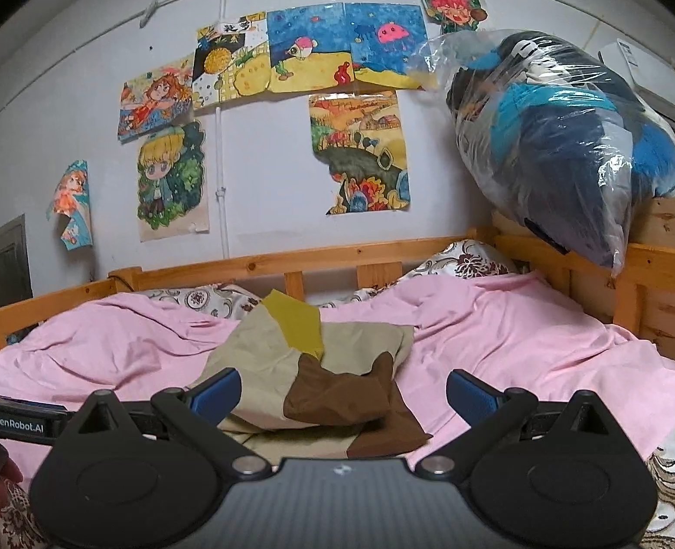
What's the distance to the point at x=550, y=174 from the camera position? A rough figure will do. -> 38 cm
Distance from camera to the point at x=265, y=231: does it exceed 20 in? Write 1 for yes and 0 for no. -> 1
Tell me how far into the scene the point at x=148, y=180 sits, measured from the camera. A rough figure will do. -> 89 cm
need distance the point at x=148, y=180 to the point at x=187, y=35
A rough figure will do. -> 57 cm
